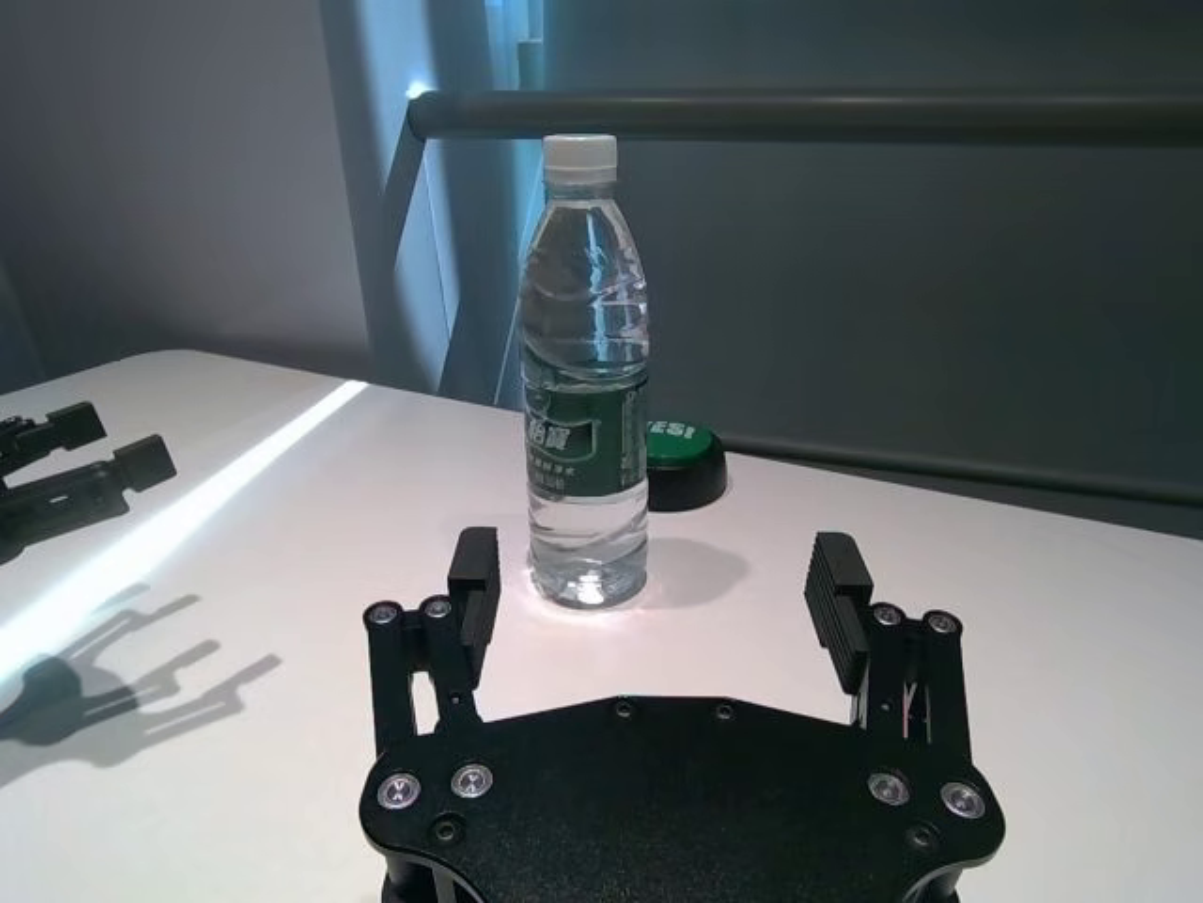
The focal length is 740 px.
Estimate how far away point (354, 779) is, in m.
0.285
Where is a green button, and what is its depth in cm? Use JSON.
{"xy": [679, 443], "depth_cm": 47.6}
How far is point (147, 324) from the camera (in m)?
0.820
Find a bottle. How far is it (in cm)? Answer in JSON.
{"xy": [583, 296], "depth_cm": 31.0}
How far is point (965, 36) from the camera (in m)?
0.785
